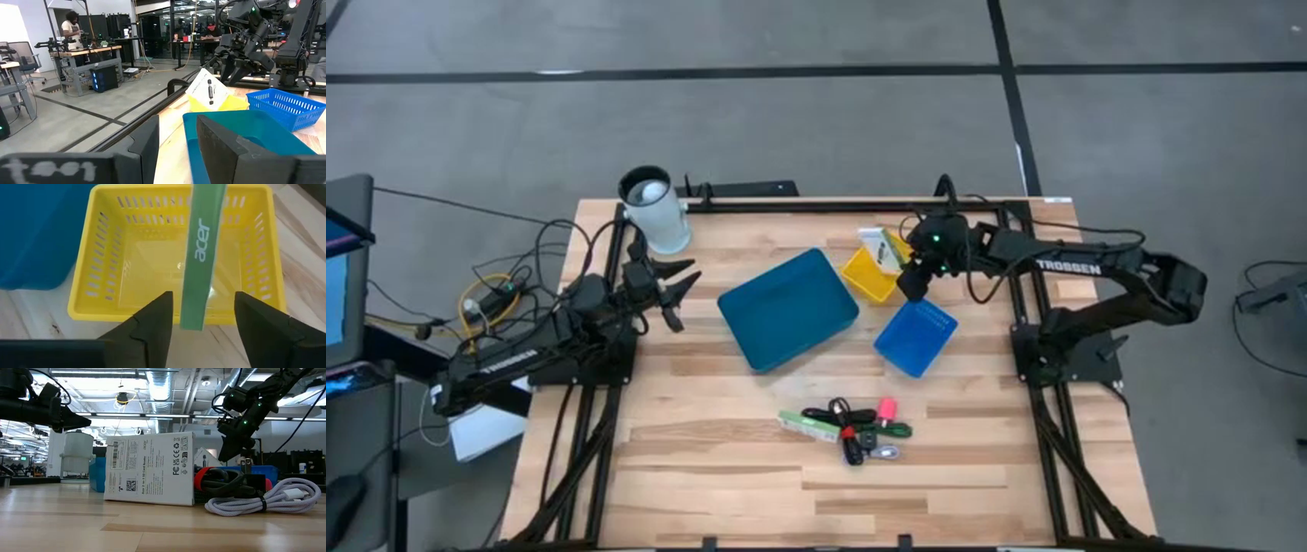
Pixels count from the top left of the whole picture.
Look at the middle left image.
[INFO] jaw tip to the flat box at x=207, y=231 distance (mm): 37
